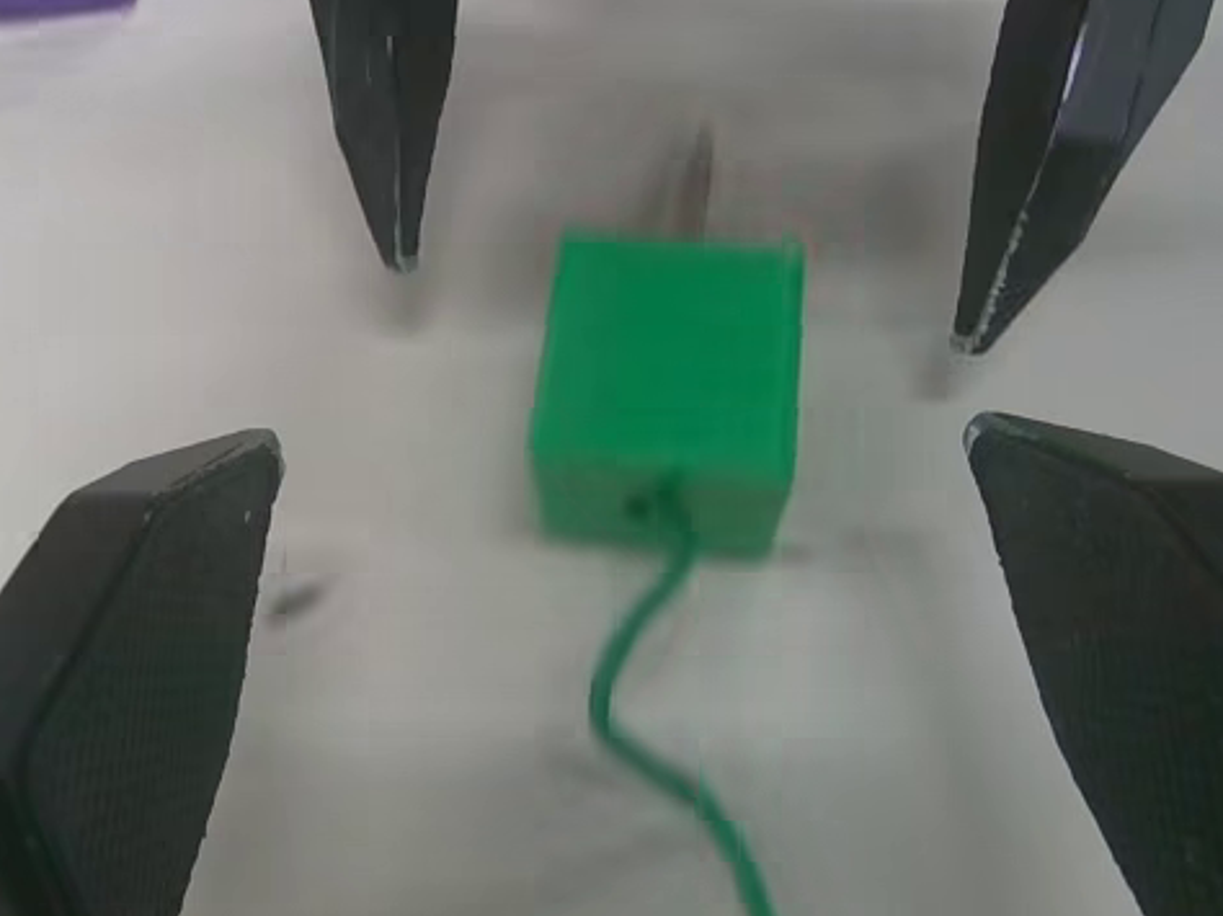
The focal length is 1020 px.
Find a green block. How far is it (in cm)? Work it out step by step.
Pixel: (669, 372)
Opposite edges: (540, 388), (795, 401)
Apparent size = sqrt((795 - 540)^2 + (401 - 388)^2) = 255 px
Real size: about 2.9 cm
Depth = focal length * real size / apparent size = 1020 * 2.9 / 255 = 11.6 cm
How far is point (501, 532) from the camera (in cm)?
13.8
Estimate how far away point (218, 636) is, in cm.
8.3
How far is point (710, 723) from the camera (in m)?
0.12
